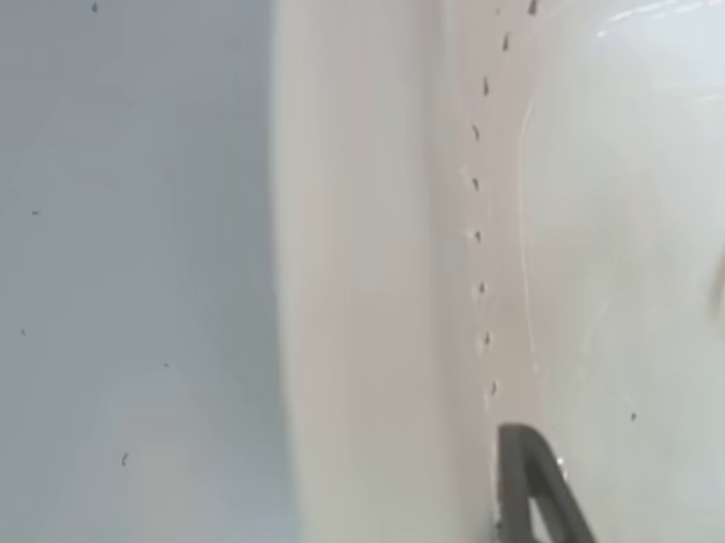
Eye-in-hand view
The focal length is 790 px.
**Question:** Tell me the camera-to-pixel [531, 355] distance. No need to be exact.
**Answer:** 8 inches

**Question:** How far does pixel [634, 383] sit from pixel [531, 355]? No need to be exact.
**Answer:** 1 inch

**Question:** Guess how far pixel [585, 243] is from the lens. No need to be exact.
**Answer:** 8 inches

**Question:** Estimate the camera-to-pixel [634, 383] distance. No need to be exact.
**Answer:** 8 inches

